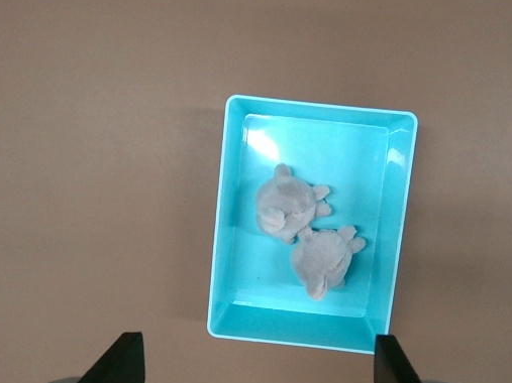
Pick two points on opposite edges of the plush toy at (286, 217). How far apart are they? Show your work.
Real size: about 8.6 cm
Edges: (276, 237), (304, 182)
Size in the image = sqrt((304 - 276)^2 + (237 - 182)^2) = 62 px
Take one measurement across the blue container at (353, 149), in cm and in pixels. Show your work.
Real size: about 32.5 cm
Edges: (298, 345), (322, 104)
Size in the image = sqrt((322 - 298)^2 + (345 - 104)^2) = 242 px
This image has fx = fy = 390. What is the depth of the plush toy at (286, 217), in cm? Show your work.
Depth = focal length * real size / size in the image = 390 * 8.6 / 62 = 54.1 cm
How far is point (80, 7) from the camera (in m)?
0.58
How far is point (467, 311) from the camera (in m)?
0.62
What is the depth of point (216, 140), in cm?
59.8
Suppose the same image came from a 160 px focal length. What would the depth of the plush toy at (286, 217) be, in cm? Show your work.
Depth = focal length * real size / size in the image = 160 * 8.6 / 62 = 22.2 cm
